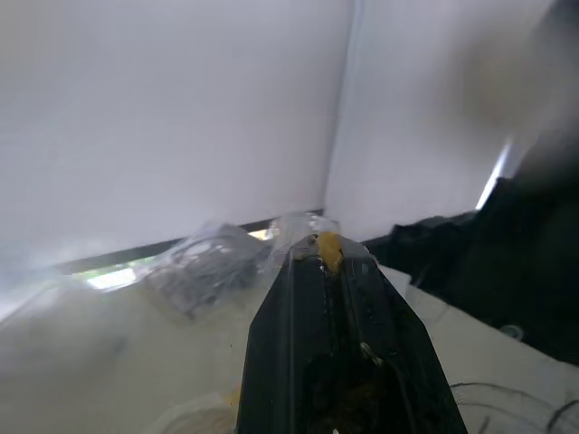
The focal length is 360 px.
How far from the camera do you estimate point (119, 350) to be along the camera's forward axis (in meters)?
0.43

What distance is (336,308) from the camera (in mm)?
69

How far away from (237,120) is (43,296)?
50.9 cm

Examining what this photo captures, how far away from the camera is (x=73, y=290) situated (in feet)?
1.47

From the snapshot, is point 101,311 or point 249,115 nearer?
point 101,311

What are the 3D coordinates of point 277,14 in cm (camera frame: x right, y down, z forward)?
(-2.4, -43.0, 75.3)

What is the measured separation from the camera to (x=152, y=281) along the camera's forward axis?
563mm

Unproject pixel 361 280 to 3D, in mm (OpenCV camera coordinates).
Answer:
(15, 13, 73)

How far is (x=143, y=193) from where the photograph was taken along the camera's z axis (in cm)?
72.5

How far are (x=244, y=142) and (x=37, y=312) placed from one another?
0.53 meters

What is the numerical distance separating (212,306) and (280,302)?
0.50 m

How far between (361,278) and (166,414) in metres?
0.23

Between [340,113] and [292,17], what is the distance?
30.0cm

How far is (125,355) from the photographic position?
428 mm

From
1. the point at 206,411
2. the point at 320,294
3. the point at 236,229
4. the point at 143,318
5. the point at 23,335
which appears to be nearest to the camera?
the point at 320,294

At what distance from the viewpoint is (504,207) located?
0.83 meters

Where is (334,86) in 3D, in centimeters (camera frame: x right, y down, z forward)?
(12.0, -34.4, 93.4)

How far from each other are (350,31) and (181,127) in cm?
50.9

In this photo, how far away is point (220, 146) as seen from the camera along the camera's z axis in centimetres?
78.3

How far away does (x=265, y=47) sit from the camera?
765 mm

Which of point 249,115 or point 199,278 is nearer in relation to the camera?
point 199,278

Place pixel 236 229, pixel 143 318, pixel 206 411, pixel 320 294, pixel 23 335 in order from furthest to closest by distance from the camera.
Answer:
pixel 236 229 > pixel 143 318 > pixel 23 335 > pixel 206 411 > pixel 320 294

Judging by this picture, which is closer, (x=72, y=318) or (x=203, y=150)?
(x=72, y=318)
